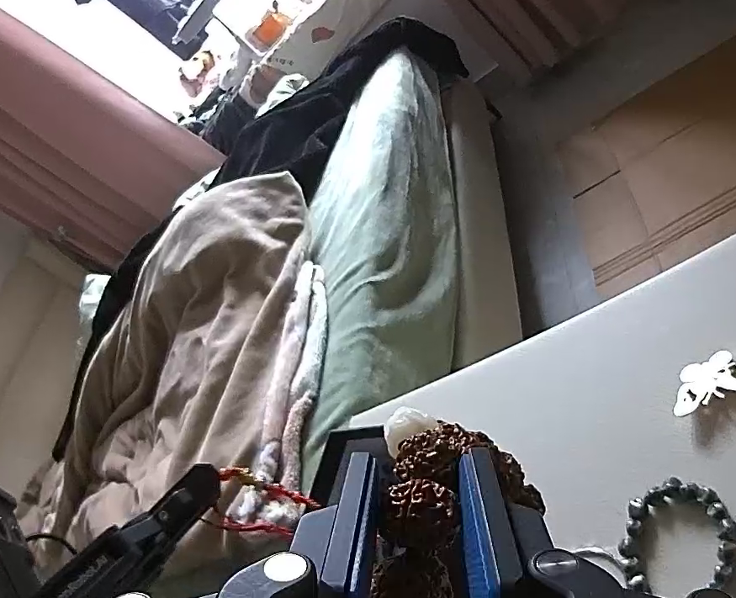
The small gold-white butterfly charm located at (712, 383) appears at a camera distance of 206 millimetres.
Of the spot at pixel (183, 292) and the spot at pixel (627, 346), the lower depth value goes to the spot at pixel (627, 346).
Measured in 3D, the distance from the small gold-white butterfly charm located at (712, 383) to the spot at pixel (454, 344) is 464 millimetres.
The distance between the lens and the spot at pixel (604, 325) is 287 millimetres.
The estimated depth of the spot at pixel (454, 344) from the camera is 667 millimetres.
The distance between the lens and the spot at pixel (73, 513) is 948 millimetres.
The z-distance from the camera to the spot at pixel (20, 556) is 205 millimetres.
